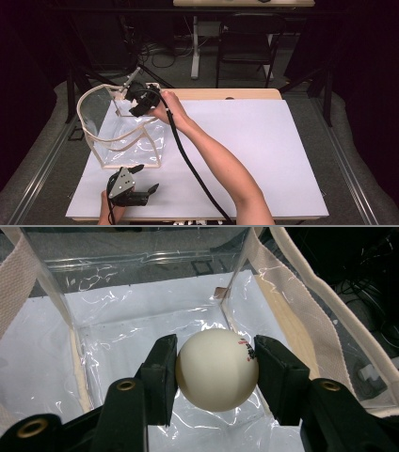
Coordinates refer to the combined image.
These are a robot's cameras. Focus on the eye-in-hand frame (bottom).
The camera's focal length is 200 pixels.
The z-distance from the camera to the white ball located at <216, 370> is 0.088 m.
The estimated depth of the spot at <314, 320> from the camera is 0.184 m.
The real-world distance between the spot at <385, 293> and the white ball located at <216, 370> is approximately 1.814 m.
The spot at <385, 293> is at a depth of 1.364 m.
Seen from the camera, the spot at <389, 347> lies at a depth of 1.274 m.
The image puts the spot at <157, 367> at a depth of 0.074 m.
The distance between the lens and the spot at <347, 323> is 0.137 m.
